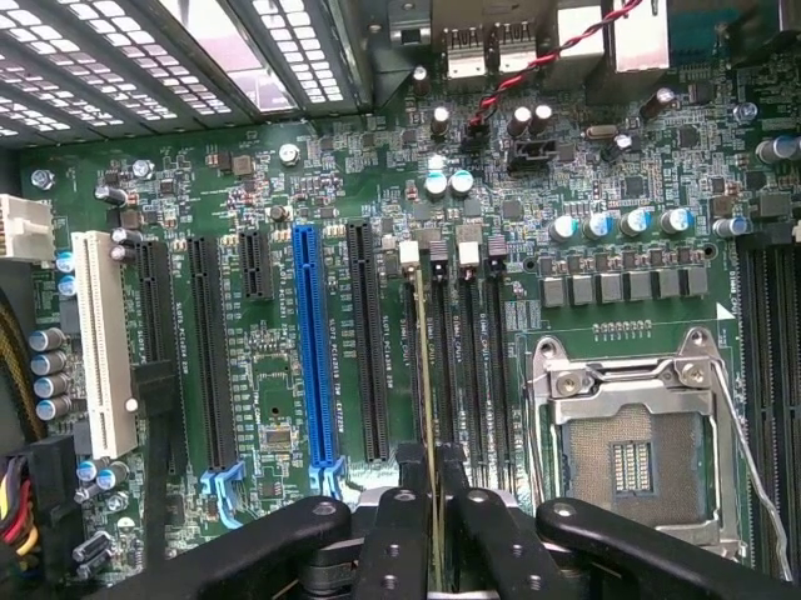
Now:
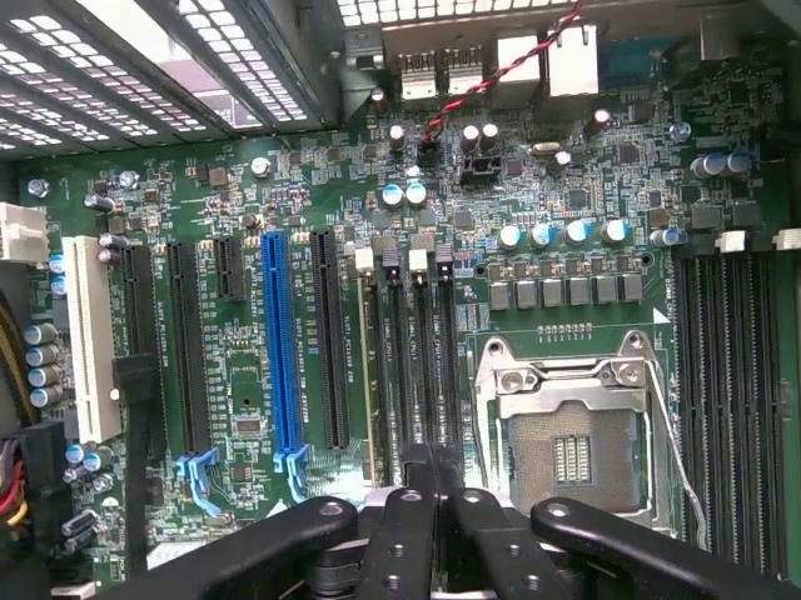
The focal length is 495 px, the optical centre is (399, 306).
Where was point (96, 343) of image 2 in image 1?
[110, 348]
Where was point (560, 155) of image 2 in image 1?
[619, 138]
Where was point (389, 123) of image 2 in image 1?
[430, 105]
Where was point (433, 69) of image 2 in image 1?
[482, 45]
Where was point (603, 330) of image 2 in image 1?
[664, 327]
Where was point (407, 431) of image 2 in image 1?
[453, 440]
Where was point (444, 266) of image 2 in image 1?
[494, 260]
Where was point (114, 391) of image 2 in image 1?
[131, 402]
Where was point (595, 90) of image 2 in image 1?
[665, 65]
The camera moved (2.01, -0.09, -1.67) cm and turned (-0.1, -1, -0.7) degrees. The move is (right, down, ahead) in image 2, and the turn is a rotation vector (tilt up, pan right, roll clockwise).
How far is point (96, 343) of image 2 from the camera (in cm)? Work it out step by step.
In image 1: (110, 348)
Lens distortion: small
Without the rotation = (110, 348) rotated by (0.1, 1, 0.7) degrees = (121, 343)
Disparity in x = 121 - 96 = 25 px
Pixels from centre = 121 - 399 = -278 px
Depth = (focal length * move right - pixels from centre * move ahead) / disparity = (495 * 2.01 - (-278) * (-1.67)) / 25 = (994.95 - 464.26) / 25 = 530.69 / 25 = 21.2 cm
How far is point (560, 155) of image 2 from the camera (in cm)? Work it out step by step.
In image 1: (619, 138)
Lens distortion: small
Without the rotation = (619, 138) rotated by (0.1, 1, 0.7) degrees = (632, 138)
Disparity in x = 632 - 560 = 72 px
Pixels from centre = 632 - 399 = 233 px
Depth = (focal length * move right - pixels from centre * move ahead) / disparity = (495 * 2.01 - 233 * (-1.67)) / 72 = (994.95 - (-389.11)) / 72 = 1384.06 / 72 = 19.2 cm
